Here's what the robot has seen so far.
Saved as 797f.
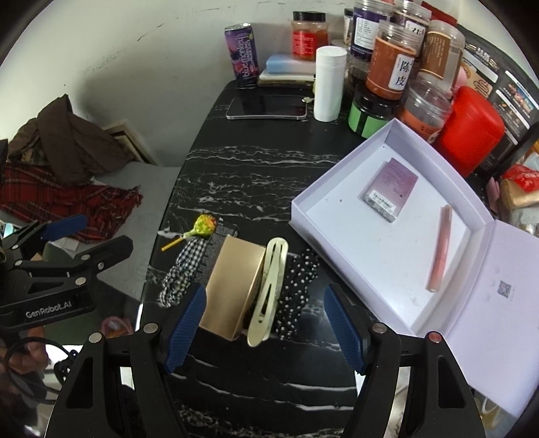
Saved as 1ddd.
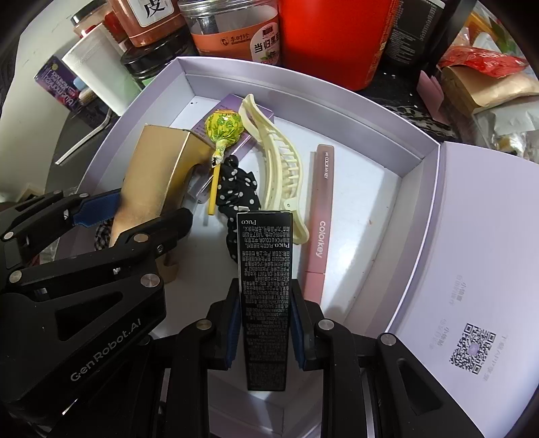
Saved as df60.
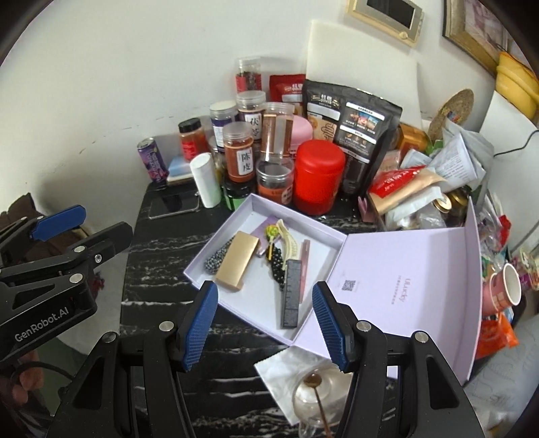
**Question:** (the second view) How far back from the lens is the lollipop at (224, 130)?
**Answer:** Maybe 0.120 meters.

